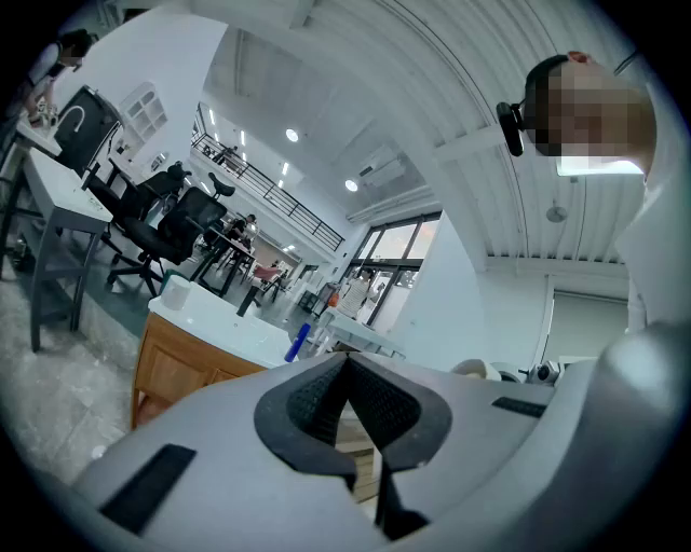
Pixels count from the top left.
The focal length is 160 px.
Give the range difference of the spot at column 446, row 226 relative to the spot at column 314, row 416. Round it.
The spot at column 446, row 226 is 12 feet farther back.
Give the range difference of the spot at column 289, row 250 relative to the spot at column 419, row 178. Round it.
The spot at column 289, row 250 is 7 feet farther back.
Give the range difference of the spot at column 284, row 260 relative to the spot at column 487, row 179. Round it.
The spot at column 284, row 260 is 16 feet farther back.
Find the depth of the spot at column 300, row 188. Round it.
Roughly 20 feet from the viewpoint.
